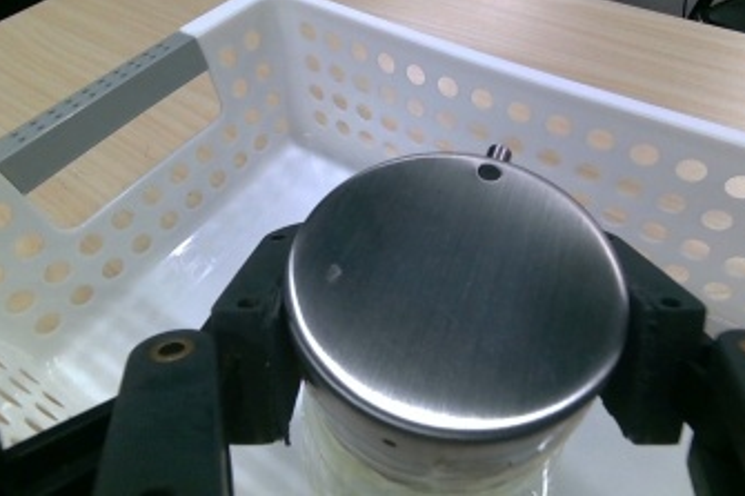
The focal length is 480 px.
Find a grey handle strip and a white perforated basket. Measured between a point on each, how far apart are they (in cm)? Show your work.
Grey handle strip: at (92, 118), depth ≈ 16.1 cm
White perforated basket: at (701, 185), depth ≈ 14.8 cm
Difference in the image plane ≈ 19.7 cm
Depth difference = 16.1 − 14.8 = 1.3 cm
Distance = √(difference in the image plane² + depth difference²) = √(19.7² + 1.3²) = 19.7 cm
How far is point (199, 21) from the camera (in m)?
0.188
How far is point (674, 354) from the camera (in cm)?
7.0
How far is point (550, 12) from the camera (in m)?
0.326
